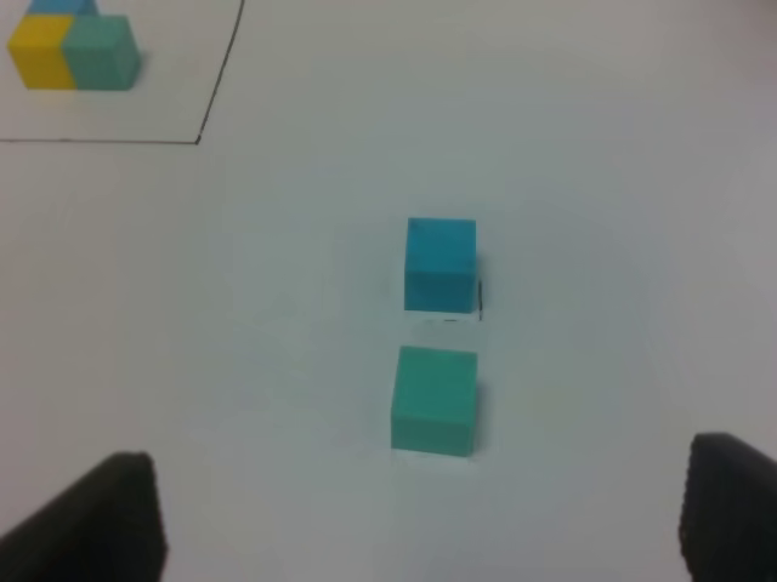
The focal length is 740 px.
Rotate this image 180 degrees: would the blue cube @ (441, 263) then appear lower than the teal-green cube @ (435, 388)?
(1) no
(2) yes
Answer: (2)
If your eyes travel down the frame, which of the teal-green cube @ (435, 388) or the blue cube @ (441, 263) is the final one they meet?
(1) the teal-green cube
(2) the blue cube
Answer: (1)
